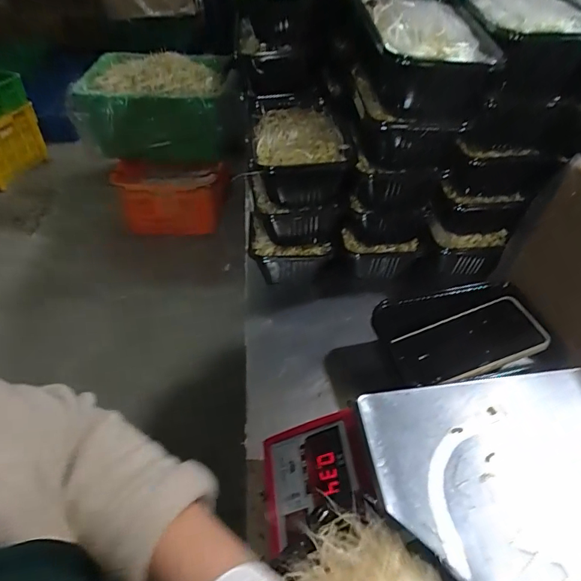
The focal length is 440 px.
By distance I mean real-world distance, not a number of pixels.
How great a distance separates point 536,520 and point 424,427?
0.311ft

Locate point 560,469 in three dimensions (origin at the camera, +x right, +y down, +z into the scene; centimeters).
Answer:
(20.8, 13.7, 33.5)

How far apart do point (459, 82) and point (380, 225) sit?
0.636 ft

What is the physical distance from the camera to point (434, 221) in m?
0.570

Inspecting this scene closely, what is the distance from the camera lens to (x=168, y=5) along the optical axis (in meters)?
2.175

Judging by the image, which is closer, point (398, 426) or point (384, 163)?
point (398, 426)

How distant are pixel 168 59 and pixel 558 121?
1.305 meters

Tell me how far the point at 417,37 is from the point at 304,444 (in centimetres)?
40.4

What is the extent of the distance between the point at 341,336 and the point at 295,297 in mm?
100

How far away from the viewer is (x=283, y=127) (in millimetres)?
537

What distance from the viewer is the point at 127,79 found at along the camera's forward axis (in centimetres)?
173.1

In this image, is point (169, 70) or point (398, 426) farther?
point (169, 70)

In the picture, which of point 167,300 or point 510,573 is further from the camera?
point 167,300

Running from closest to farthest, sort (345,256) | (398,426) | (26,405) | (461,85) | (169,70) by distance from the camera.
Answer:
(26,405) < (398,426) < (461,85) < (345,256) < (169,70)

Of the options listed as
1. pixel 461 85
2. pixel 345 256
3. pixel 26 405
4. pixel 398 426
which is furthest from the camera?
pixel 345 256

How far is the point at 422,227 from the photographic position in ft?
1.875

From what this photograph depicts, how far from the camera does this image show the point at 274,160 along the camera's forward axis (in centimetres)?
50.3

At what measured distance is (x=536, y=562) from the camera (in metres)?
0.293

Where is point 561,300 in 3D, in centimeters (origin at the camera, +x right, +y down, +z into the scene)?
(29.0, 1.1, 46.6)

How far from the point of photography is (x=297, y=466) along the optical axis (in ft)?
1.298

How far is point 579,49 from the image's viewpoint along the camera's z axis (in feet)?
1.369

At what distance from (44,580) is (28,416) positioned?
10.8cm

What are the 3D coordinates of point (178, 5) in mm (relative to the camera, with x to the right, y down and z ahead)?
(-529, -1345, 2057)
